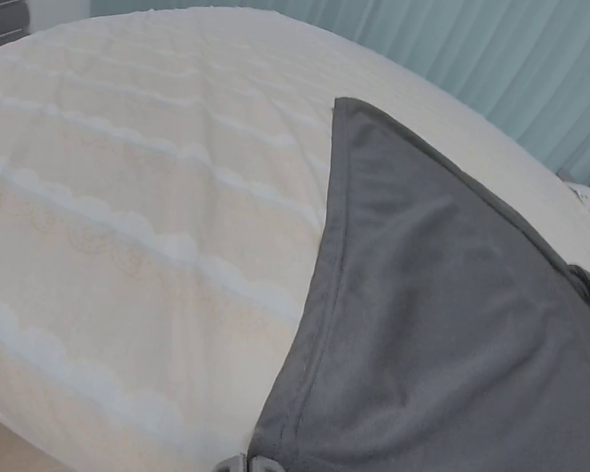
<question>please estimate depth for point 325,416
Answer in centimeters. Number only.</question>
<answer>11.1</answer>
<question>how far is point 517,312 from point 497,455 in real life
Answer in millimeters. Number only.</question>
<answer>135</answer>
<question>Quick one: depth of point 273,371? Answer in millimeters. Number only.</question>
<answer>120</answer>
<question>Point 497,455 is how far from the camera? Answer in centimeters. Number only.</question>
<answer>12.4</answer>
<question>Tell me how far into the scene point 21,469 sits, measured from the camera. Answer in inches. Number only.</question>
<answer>9.5</answer>
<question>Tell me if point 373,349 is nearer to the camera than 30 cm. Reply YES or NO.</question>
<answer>YES</answer>
